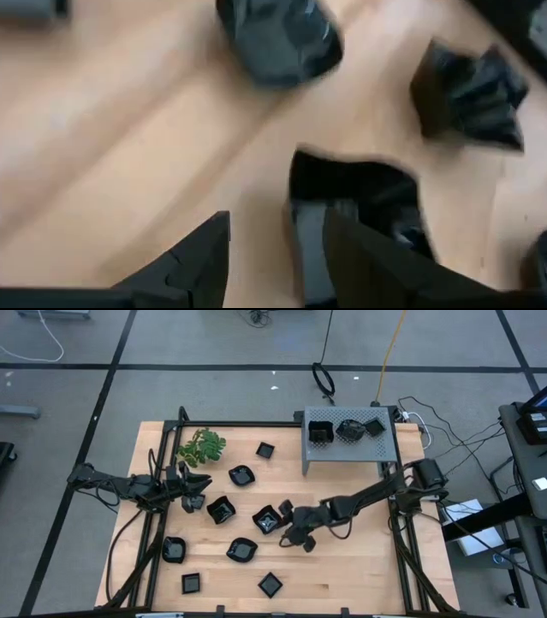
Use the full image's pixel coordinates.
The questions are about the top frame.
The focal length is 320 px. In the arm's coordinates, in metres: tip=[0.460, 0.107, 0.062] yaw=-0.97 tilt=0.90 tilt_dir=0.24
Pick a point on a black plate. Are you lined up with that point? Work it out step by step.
Black plate: pixel (361, 199)
Where the gripper would land if lowered straight down: (217, 254)
Error right in the image ≈ 0.064 m
Error up in the image ≈ 0.026 m
Image right, in the arm's axes = (cos(yaw), sin(yaw)) = (cos(-0.97), sin(-0.97)) = (0.565, -0.825)
Image up, in the arm's axes = (-sin(yaw), cos(yaw)) = (0.825, 0.565)
Move = error right × image right + error up × image up = 0.064 × (0.565, -0.825) + 0.026 × (0.825, 0.565) = (0.058, -0.038) m
New position = tip + move = (0.460, 0.107) + (0.058, -0.038) = (0.518, 0.069) m
Distance to move = √(0.058² + (-0.038)²) = 0.069 m
Lined up (within 0.02 m)? 0.069 ≥ 0.02, so no
